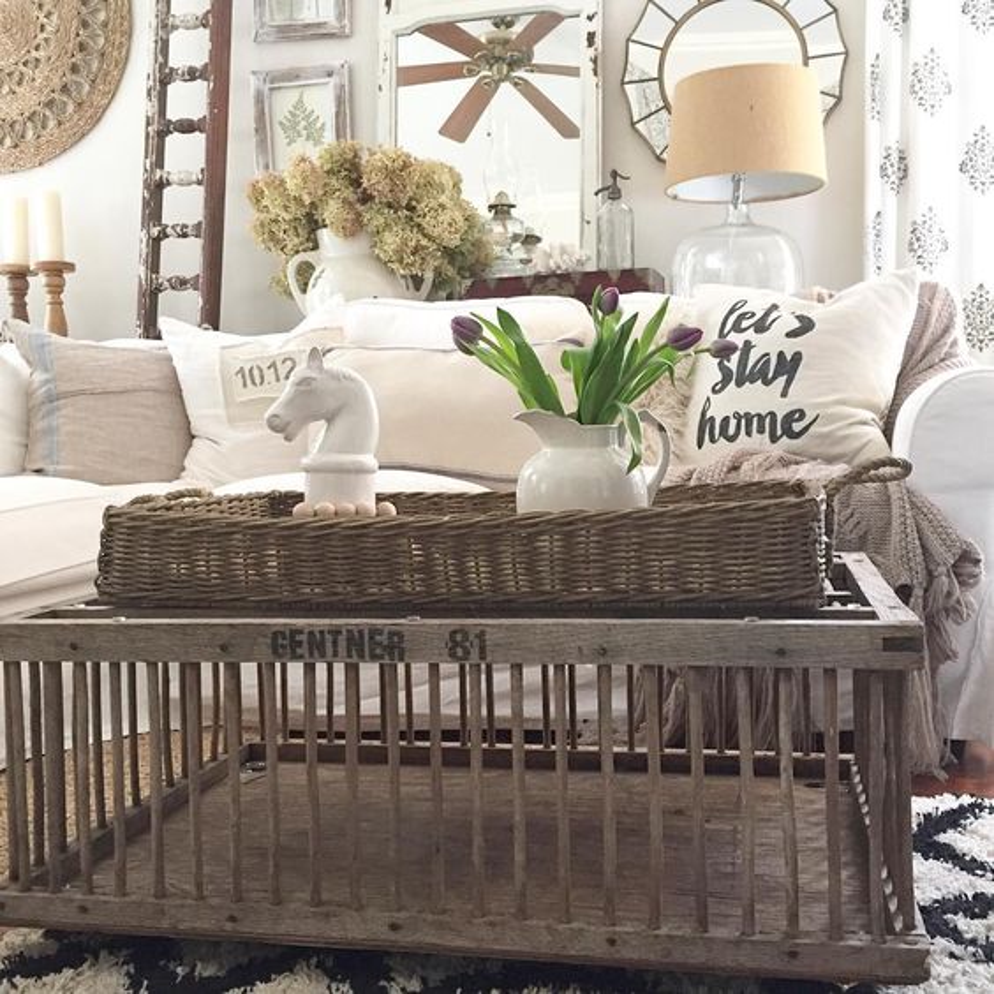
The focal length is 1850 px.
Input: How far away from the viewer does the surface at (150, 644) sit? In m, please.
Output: 1.88 m.
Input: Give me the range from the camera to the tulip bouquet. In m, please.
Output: 2.00 m.
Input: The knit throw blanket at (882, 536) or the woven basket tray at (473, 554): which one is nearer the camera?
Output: The woven basket tray.
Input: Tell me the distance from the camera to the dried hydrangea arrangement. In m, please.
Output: 3.62 m.
